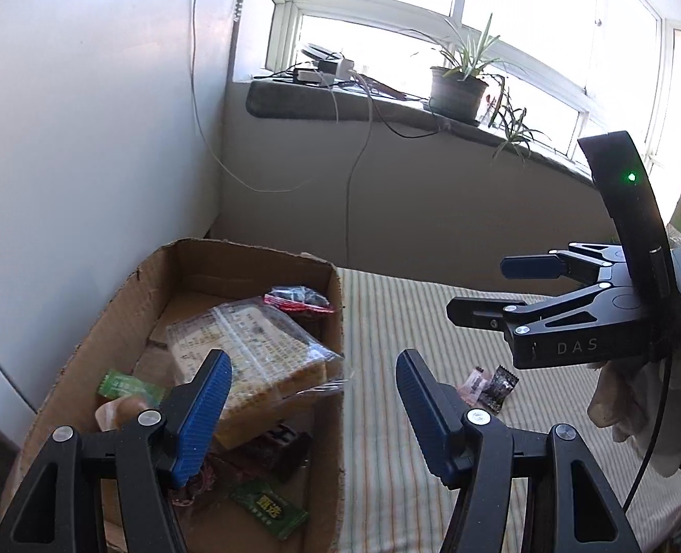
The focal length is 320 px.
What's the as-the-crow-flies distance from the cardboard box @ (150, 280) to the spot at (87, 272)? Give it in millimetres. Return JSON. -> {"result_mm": 81}
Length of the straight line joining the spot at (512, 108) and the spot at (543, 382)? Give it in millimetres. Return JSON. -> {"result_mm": 498}
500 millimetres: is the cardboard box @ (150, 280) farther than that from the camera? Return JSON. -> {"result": false}
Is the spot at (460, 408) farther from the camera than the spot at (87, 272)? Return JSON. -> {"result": false}
